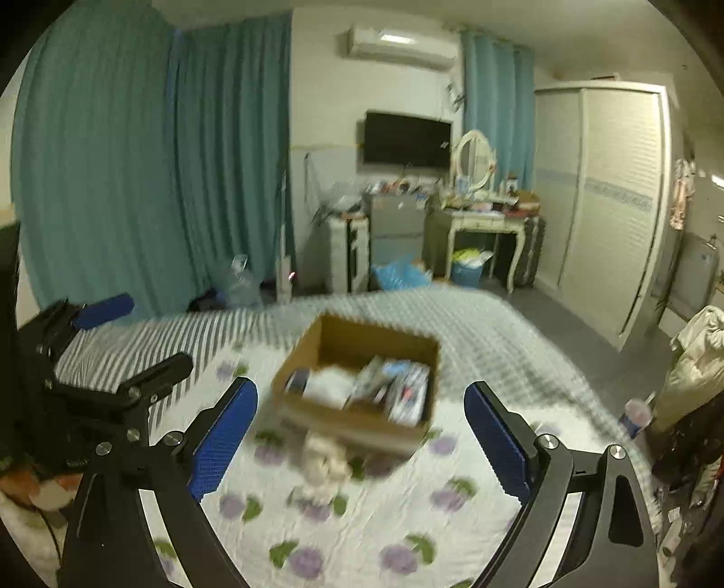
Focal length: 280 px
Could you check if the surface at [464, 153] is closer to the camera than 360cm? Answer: yes
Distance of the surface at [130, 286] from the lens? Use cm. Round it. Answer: approx. 110cm
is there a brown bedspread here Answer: no
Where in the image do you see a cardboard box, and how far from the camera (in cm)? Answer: [362, 335], 48cm
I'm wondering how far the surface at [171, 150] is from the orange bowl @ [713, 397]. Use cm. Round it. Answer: not visible
